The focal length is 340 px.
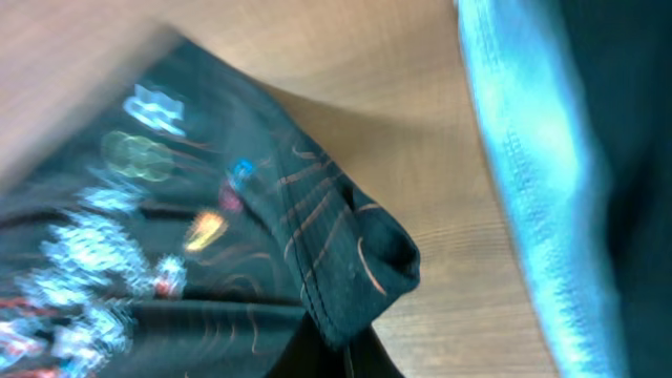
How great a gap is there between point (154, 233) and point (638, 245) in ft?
1.125

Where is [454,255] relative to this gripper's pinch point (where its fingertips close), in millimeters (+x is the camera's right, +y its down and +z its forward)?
(85, 13, 143)

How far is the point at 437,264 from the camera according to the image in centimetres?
24.1

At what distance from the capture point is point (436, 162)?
241 mm

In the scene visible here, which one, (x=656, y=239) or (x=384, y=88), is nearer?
(x=656, y=239)

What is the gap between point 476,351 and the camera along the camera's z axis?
0.234m

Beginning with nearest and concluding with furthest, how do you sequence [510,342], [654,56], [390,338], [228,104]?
1. [654,56]
2. [510,342]
3. [390,338]
4. [228,104]

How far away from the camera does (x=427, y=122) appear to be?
24.3 cm

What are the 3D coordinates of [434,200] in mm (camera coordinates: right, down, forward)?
(72, 9, 242)

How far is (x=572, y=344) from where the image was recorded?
0.698ft

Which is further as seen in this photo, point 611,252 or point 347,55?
point 347,55

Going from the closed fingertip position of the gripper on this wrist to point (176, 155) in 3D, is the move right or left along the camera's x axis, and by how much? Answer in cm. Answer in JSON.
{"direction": "left", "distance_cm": 13.3}

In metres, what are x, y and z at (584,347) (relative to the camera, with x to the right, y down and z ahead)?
(0.157, 0.099, 0.210)

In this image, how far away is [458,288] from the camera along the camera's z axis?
0.237 metres

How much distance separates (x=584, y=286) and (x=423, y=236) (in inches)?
3.99

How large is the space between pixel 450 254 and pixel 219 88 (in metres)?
0.224

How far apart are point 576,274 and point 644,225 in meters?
0.045

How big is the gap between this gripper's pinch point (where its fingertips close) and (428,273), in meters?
0.166

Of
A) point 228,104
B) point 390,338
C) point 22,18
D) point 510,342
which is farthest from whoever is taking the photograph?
point 22,18

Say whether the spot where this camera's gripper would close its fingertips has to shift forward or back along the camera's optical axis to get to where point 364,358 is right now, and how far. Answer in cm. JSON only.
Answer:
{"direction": "back", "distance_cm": 3.5}

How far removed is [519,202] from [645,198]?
6.3cm

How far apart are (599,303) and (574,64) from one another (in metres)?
0.146

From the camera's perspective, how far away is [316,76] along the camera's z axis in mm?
267

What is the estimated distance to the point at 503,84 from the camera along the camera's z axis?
221mm

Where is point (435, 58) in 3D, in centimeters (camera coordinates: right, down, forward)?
(7.3, -9.2, 24.1)

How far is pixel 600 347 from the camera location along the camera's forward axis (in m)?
0.208

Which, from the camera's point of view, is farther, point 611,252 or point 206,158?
point 206,158
